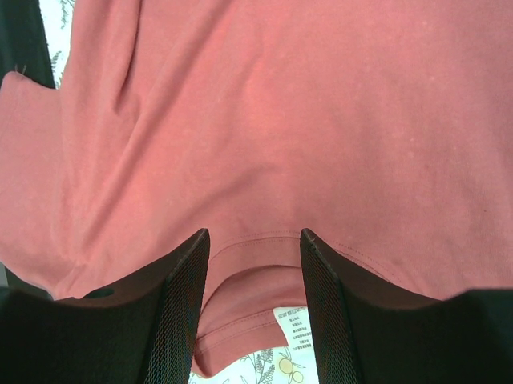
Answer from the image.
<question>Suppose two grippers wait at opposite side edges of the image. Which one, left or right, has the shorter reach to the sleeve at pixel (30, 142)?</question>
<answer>left</answer>
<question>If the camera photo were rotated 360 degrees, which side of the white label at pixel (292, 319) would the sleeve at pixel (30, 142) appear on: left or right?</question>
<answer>left</answer>
